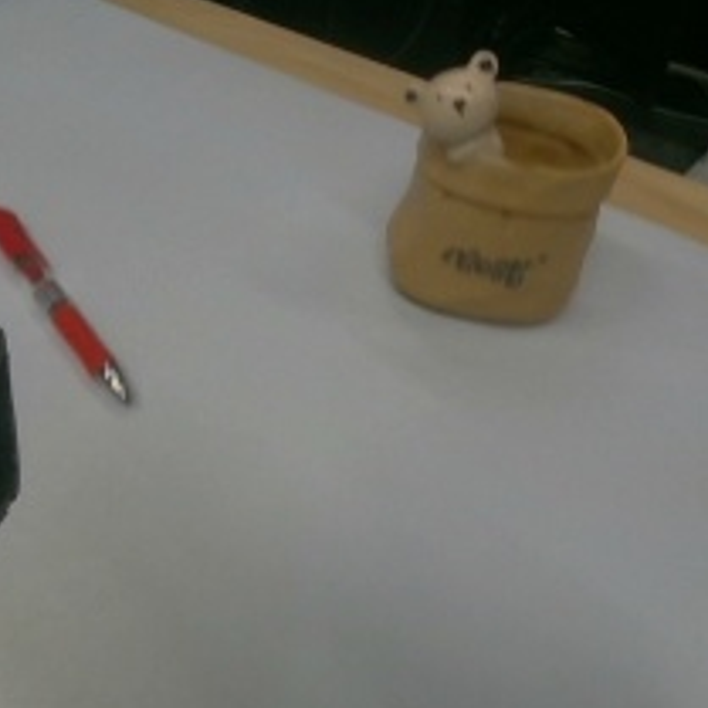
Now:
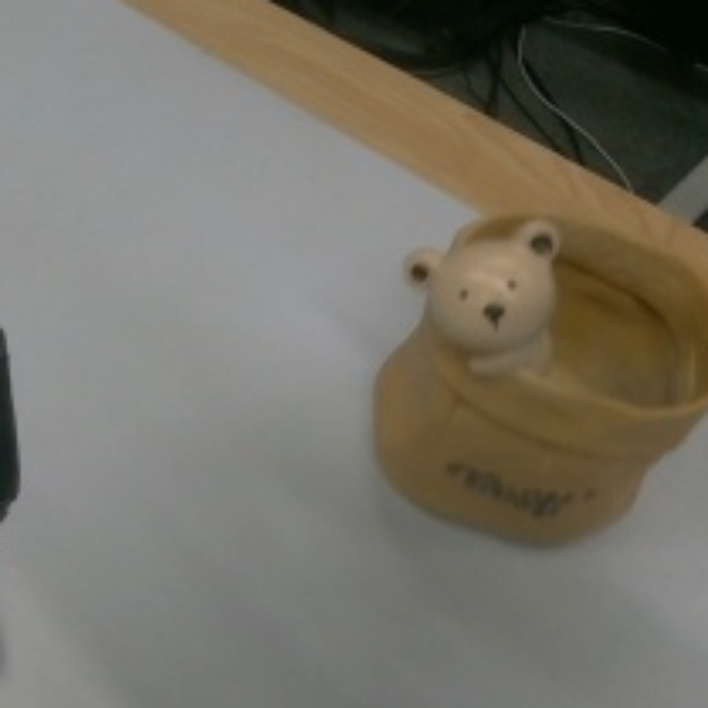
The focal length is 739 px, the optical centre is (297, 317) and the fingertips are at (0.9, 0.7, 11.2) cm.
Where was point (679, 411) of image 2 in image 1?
[596, 171]
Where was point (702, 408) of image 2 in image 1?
[614, 169]
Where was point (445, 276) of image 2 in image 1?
[426, 93]
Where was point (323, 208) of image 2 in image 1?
[335, 146]
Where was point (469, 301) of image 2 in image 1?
[443, 102]
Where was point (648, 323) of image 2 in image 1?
[574, 156]
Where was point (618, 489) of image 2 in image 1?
[564, 253]
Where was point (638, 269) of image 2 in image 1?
[562, 117]
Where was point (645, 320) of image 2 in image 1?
[571, 154]
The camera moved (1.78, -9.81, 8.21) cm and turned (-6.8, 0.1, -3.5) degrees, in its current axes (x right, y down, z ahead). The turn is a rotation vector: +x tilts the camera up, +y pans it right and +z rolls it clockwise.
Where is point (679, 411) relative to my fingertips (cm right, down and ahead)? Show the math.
In image 1: (596, 171)
Lens distortion: small
With the camera's turn undone = (596, 171) rotated by (6.8, -0.1, 3.5) degrees = (615, 97)
Parallax in y = 97 - 411 = -314 px
Pixels from centre = 97 - 317 = -220 px
Depth = (focal length * move down - pixels from centre * move ahead) / parallax = (739 * (-9.81) - (-220) * 8.21) / (-314) = (-7249.59 - (-1806.2)) / (-314) = -5443.39 / (-314) = 17.3 cm
Right of the camera = (x - centre x) * depth / focal length = (679 - 297) * 17.3 / 739 = 8.9 cm
Down from the camera = (y - centre y) * depth / focal length = (411 - 317) * 17.3 / 739 = 2.2 cm
From the fingertips = (right, down, depth) - fingertips = (8.9, 2.2, 17.3) - (0.9, 0.7, 11.2) = (8.0, 1.5, 6.1) cm
Is that point where the fingertips would close? no
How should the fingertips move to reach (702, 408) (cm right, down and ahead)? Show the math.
In image 1: (614, 169)
Lens distortion: small
With the camera's turn undone = (614, 169) rotated by (6.8, -0.1, 3.5) degrees = (633, 96)
Parallax in y = 96 - 408 = -312 px
Pixels from centre = 96 - 317 = -221 px
Depth = (focal length * move down - pixels from centre * move ahead) / parallax = (739 * (-9.81) - (-221) * 8.21) / (-312) = (-7249.59 - (-1814.41)) / (-312) = -5435.18 / (-312) = 17.4 cm
Right of the camera = (x - centre x) * depth / focal length = (702 - 297) * 17.4 / 739 = 9.5 cm
Down from the camera = (y - centre y) * depth / focal length = (408 - 317) * 17.4 / 739 = 2.1 cm
From the fingertips = (right, down, depth) - fingertips = (9.5, 2.1, 17.4) - (0.9, 0.7, 11.2) = (8.6, 1.4, 6.2) cm
Is that point where the fingertips would close? no
